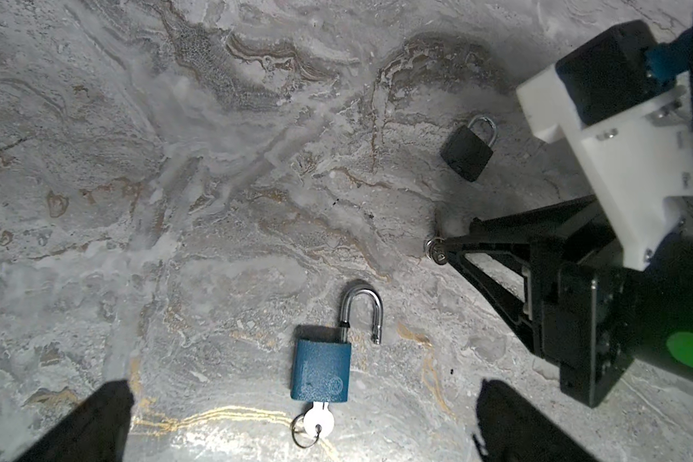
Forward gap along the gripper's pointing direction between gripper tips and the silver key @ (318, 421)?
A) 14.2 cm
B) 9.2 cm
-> B
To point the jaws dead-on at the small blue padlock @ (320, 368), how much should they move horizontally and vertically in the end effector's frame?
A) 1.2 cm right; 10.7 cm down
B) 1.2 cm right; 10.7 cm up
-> A
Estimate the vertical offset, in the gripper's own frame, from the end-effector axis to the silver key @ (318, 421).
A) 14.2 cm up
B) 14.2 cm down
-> B
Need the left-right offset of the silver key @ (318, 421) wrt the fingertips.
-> 1.0 cm right
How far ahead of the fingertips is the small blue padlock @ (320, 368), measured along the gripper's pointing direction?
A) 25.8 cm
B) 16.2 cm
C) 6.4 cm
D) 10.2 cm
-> D
